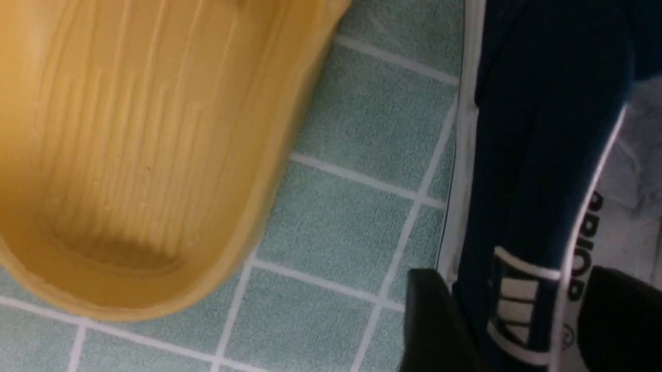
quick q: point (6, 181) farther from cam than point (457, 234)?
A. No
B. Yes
A.
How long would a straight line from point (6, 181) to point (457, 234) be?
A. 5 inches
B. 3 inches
A.
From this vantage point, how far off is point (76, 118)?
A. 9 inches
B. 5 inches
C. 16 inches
B.
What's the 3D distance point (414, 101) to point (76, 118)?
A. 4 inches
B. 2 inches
A.
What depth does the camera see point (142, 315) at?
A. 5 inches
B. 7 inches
A.
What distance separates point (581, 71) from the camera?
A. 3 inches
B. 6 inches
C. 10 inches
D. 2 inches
A.
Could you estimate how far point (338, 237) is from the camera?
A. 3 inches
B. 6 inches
B.
